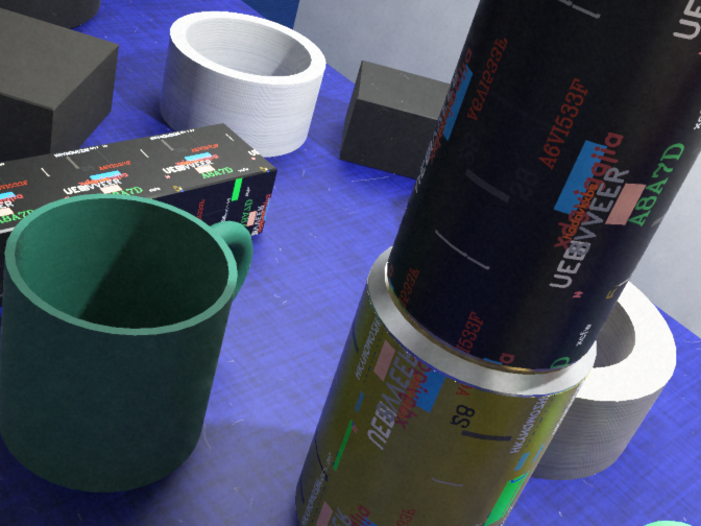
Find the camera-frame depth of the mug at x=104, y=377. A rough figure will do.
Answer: 287 millimetres
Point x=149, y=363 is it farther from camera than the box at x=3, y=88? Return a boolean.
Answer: false
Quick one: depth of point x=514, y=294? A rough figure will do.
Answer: 236 millimetres
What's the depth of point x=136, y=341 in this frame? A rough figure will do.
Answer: 280 millimetres
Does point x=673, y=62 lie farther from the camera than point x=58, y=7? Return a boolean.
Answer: false
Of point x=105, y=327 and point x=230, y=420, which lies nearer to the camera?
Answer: point x=105, y=327
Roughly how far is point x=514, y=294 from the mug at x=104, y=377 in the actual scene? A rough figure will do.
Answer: 134 millimetres
